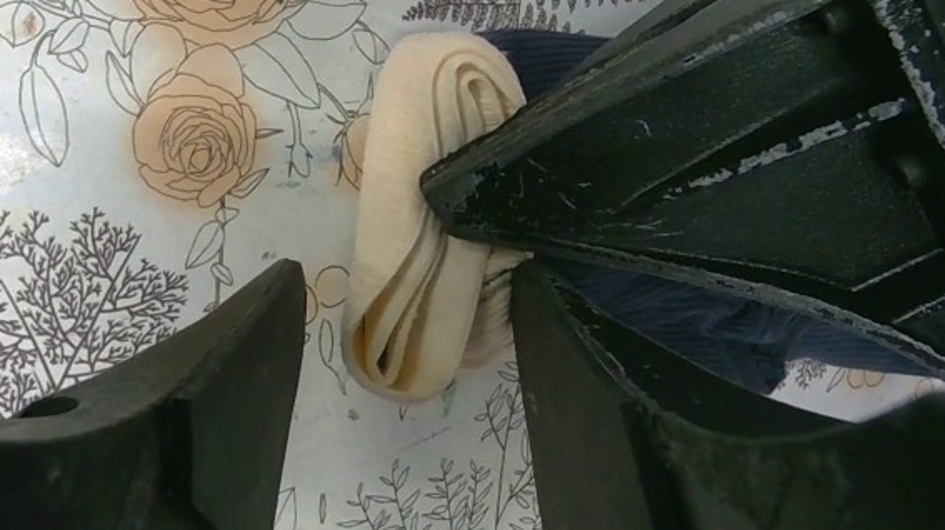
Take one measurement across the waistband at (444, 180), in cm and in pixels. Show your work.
Physical size ~ 7.5 cm
Endpoints: (419, 401), (462, 32)
Apparent size = sqrt((462 - 419)**2 + (401 - 32)**2) = 371 px
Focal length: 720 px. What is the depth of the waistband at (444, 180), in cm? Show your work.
Distance from the camera = focal length * physical size / apparent size = 720 * 7.5 / 371 = 14.6 cm
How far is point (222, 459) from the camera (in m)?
0.086
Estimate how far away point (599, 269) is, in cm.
16.6
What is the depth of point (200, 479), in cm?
7.8
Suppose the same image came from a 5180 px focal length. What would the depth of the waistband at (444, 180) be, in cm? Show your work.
Distance from the camera = focal length * physical size / apparent size = 5180 * 7.5 / 371 = 104.7 cm
